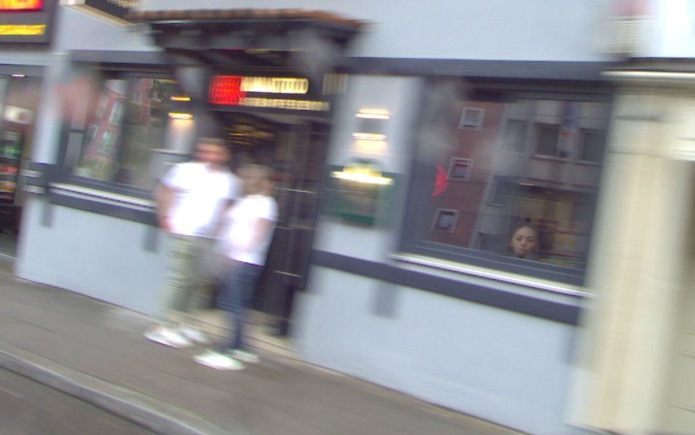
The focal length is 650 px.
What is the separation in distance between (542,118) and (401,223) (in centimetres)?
361

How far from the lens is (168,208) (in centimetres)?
608

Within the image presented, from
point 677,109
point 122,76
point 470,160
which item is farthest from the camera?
point 470,160

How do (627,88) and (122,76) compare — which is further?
(122,76)

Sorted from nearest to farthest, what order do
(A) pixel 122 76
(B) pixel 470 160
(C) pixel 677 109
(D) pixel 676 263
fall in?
1. (C) pixel 677 109
2. (D) pixel 676 263
3. (A) pixel 122 76
4. (B) pixel 470 160

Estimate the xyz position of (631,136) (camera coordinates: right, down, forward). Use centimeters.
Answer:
(202, -56, 457)

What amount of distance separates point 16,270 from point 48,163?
1.42 metres

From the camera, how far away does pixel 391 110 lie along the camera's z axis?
5700 mm

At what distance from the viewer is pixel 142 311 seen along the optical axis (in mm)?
7265

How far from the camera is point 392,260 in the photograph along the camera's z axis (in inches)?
219

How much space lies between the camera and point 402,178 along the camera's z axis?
5494 millimetres

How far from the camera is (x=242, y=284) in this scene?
554 cm

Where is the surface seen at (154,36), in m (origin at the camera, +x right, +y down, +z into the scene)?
(-1.87, -1.69, 6.47)

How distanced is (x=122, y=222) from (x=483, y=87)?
4451mm

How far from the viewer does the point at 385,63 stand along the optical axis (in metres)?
5.75

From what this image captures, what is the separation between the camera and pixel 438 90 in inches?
217

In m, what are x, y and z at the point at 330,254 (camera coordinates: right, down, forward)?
(-0.15, 0.32, 5.93)

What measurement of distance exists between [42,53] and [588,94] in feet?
23.0

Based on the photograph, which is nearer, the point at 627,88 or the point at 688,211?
the point at 627,88

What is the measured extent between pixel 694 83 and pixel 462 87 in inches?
69.9

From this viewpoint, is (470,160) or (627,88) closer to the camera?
(627,88)

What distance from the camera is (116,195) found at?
25.4ft

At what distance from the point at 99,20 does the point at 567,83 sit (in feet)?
18.4
